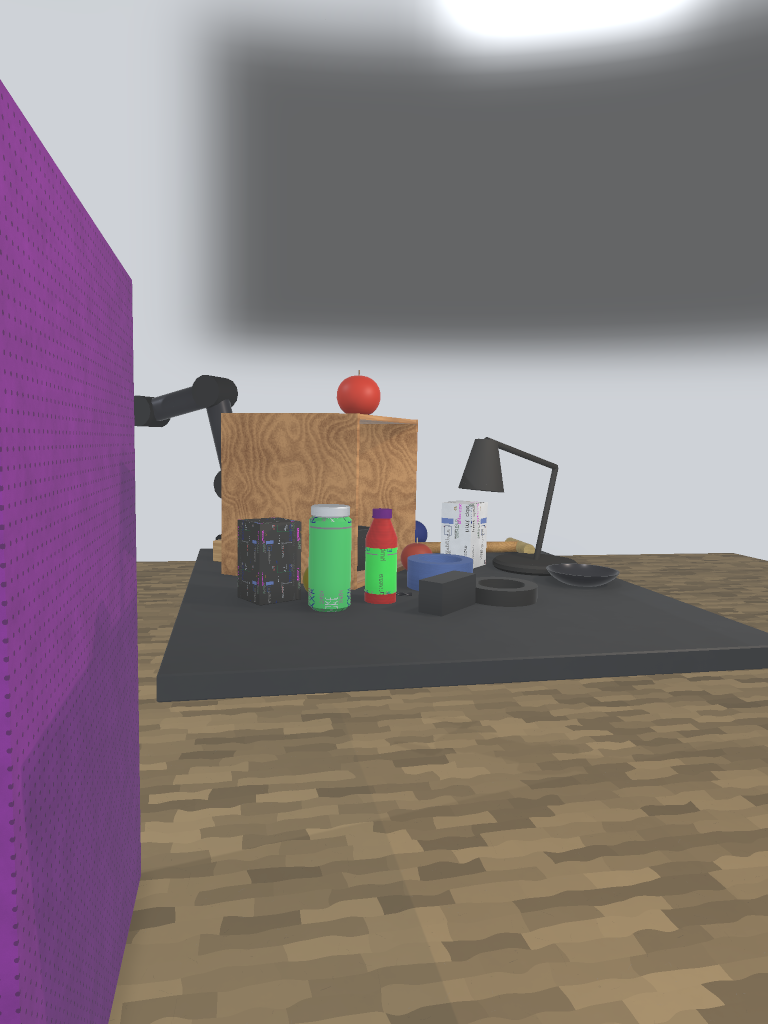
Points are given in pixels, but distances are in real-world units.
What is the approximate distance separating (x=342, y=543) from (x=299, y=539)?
0.101 metres

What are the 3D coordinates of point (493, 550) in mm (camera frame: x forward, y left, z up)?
(1552, -247, -87)

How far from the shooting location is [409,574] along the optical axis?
1159 millimetres

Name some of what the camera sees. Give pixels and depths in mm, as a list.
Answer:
- box (465, 530): 1342 mm
- bottle (381, 559): 1034 mm

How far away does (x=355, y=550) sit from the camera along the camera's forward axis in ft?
3.715

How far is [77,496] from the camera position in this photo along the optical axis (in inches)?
37.77

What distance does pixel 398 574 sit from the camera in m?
1.280

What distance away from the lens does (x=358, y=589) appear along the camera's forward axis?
1142 millimetres

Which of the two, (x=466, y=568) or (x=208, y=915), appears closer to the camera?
(x=466, y=568)

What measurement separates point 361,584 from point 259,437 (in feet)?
1.015

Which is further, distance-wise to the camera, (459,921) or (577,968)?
(459,921)

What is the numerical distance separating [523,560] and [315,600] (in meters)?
0.529

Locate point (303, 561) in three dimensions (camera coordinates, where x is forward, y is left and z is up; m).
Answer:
(1.175, 0.138, -0.085)

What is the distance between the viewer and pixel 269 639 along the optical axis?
84.4 centimetres

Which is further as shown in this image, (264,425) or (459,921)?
(459,921)

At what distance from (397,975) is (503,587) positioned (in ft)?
2.611

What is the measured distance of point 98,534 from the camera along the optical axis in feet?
3.624

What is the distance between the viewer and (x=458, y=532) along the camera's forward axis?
135.0cm
